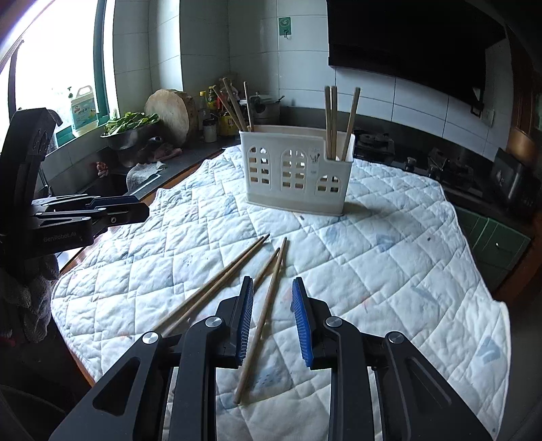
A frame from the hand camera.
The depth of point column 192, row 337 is 3 inches.
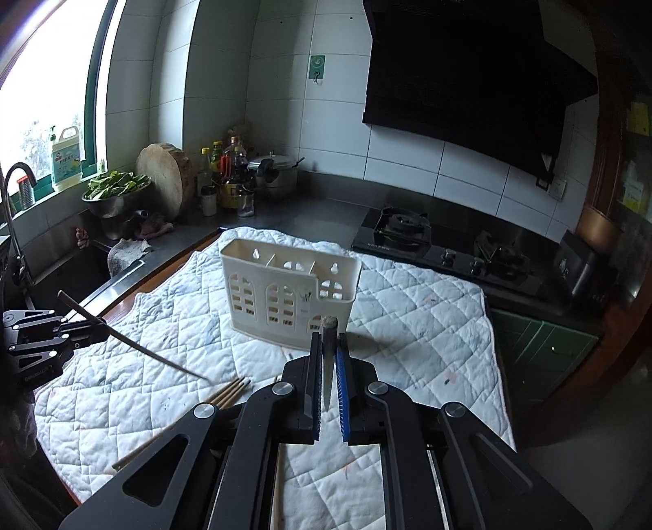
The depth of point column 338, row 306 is 13 inches.
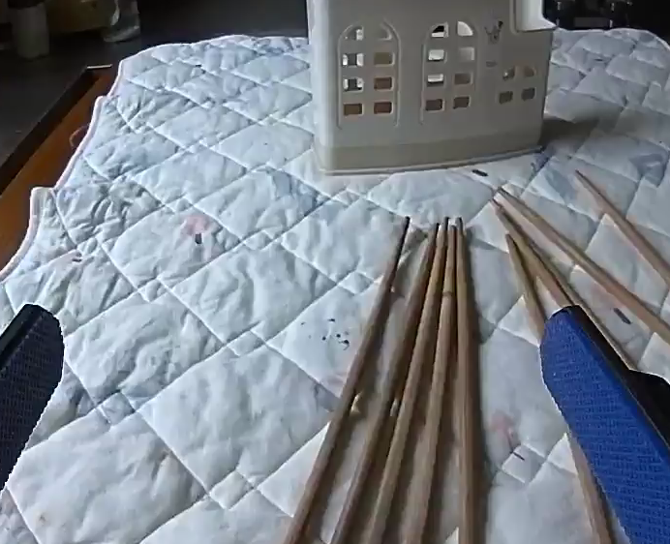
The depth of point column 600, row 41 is 28 inches.
